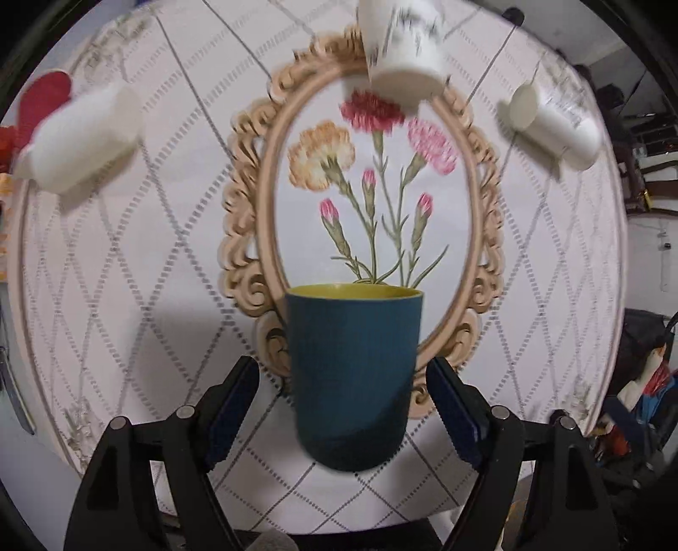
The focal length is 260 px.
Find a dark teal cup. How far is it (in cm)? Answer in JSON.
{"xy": [354, 373], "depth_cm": 10.1}
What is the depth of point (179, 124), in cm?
14.2
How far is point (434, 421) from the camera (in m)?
0.191
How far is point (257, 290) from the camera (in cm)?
16.4
